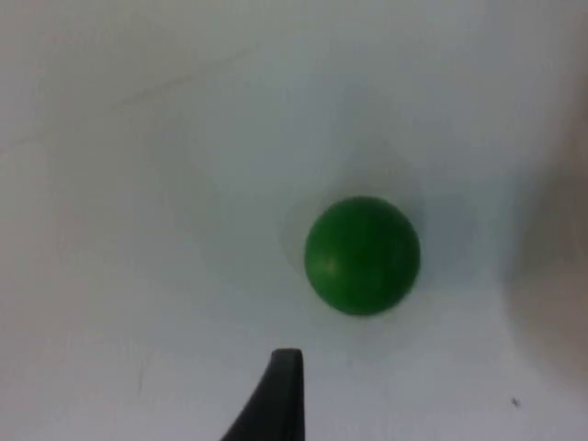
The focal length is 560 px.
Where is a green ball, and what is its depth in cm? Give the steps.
Position in the image: (362, 254)
Edges: (321, 297), (403, 215)
Apparent size = √((403 - 321)² + (297 - 215)²) = 116 px
Physical size ≈ 4.2 cm
Distance from the camera = focal length · physical size / apparent size = 560 · 4.2 / 116 = 20.3 cm
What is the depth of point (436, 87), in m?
0.240
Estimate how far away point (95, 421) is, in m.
0.224
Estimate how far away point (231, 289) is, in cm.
23.1
